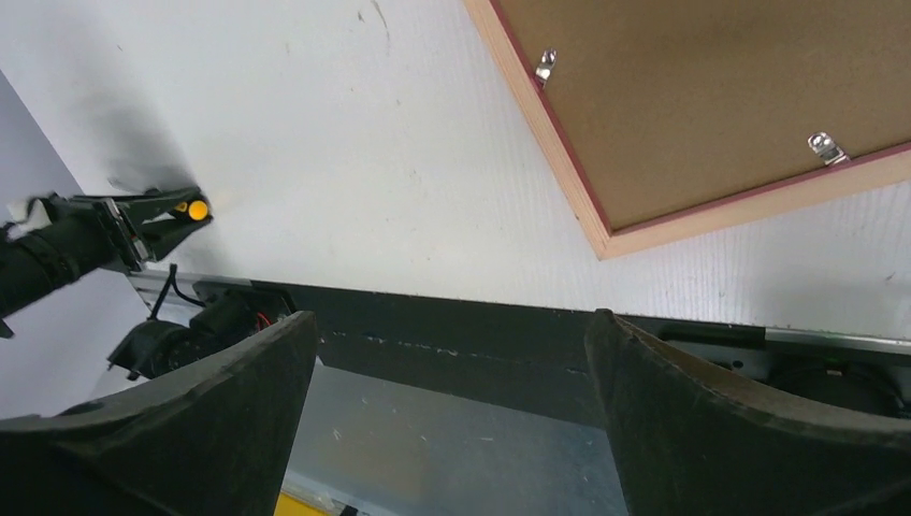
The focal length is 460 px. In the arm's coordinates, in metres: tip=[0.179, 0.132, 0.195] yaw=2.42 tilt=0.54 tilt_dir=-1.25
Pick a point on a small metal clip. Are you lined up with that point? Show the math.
Small metal clip: at (821, 142)
Going straight down, the gripper lands at: (580, 135)
Error right in the image: about 0.117 m
Error up in the image: about 0.015 m
Image right, in the arm's axes = (cos(yaw), sin(yaw)) = (cos(2.42), sin(2.42)) = (-0.751, 0.661)
Image up, in the arm's axes = (-sin(yaw), cos(yaw)) = (-0.661, -0.751)
Move = error right * image right + error up * image up = 0.117 * (-0.751, 0.661) + 0.015 * (-0.661, -0.751) = (-0.098, 0.066) m
New position = tip + move = (0.179, 0.132) + (-0.098, 0.066) = (0.081, 0.198) m
Distance to move = sqrt((-0.098)^2 + 0.066^2) = 0.118 m
Lined up (within 0.02 m)? 0.118 >= 0.02, so no
